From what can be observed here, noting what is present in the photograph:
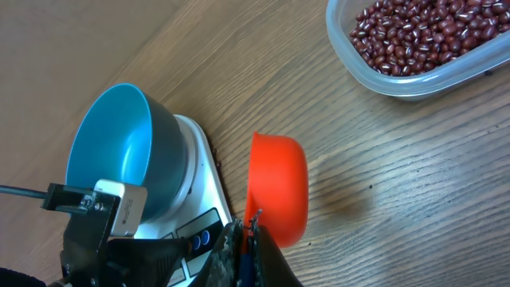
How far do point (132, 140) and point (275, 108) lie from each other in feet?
0.665

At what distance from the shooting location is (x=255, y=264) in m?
0.073

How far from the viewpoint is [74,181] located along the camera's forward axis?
318 millimetres

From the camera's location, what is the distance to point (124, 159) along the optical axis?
357 mm

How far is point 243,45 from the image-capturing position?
0.348 metres

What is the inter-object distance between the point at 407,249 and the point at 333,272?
6.3 centimetres

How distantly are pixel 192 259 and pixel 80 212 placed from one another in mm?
134

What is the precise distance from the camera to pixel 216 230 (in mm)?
277

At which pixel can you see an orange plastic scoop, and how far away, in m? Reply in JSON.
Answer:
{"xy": [279, 188], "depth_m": 0.116}

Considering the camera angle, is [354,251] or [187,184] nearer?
[354,251]

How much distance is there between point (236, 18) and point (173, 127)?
0.192 meters

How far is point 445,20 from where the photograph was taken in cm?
17.9

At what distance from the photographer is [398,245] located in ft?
0.665

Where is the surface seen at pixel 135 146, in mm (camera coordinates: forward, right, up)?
(354, -161, -5)

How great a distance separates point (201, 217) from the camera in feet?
0.949

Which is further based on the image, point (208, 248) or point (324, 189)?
point (208, 248)

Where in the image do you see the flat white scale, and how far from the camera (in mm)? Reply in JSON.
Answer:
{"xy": [206, 170], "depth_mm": 301}

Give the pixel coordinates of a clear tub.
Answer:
(399, 86)

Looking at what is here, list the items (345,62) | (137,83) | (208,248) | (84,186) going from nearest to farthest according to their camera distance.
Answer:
1. (345,62)
2. (208,248)
3. (84,186)
4. (137,83)

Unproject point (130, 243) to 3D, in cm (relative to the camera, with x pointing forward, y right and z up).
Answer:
(23.9, -11.3, -9.4)
